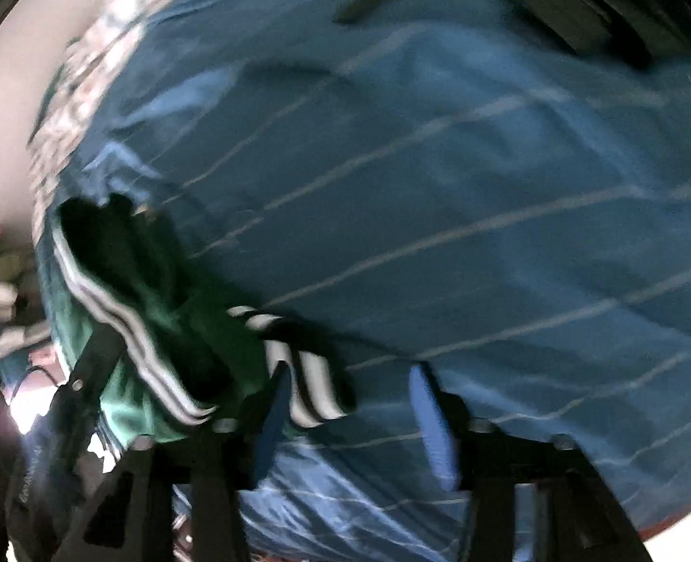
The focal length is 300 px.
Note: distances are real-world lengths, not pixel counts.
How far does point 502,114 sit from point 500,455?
0.149m

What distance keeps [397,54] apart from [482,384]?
7.80 inches

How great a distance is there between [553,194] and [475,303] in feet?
0.241

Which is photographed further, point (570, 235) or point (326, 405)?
point (326, 405)

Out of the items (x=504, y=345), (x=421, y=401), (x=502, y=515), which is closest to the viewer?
(x=502, y=515)

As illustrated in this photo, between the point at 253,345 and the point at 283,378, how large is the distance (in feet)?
0.347

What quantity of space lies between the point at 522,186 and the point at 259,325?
0.190m

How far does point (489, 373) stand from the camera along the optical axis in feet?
0.501

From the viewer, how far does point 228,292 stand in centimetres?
22.9

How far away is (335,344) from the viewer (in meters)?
0.193

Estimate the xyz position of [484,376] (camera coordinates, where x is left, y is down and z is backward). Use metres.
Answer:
(-0.082, 0.056, -0.155)

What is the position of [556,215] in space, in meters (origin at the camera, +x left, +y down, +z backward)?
(-0.107, -0.035, -0.121)

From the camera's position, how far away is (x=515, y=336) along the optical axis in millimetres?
143

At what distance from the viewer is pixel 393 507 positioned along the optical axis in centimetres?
19.9

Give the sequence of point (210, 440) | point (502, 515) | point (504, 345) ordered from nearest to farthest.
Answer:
point (502, 515) → point (210, 440) → point (504, 345)

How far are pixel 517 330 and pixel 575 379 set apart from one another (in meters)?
0.053

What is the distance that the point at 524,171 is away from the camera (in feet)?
0.401

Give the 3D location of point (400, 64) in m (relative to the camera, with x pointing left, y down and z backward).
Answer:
(-0.030, -0.121, -0.131)

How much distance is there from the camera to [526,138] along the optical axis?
0.117 m

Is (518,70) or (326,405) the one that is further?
(326,405)

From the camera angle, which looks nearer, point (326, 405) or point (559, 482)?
point (559, 482)

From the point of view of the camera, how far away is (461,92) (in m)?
0.124

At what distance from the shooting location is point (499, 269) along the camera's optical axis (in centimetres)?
13.9
